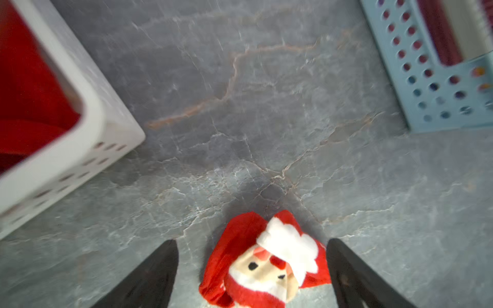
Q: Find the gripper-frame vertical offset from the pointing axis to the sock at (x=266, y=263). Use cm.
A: The TCP, moving up or down in the gripper's frame to center on the sock at (x=266, y=263), needs to go 4.5 centimeters down.
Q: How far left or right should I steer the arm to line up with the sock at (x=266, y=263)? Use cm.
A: Laterally, the sock at (x=266, y=263) lies away from the gripper tips by 1.4 centimeters right.
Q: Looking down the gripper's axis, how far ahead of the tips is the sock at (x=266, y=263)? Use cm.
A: The along-axis distance from the fingertips to the sock at (x=266, y=263) works out to 2.1 centimeters.
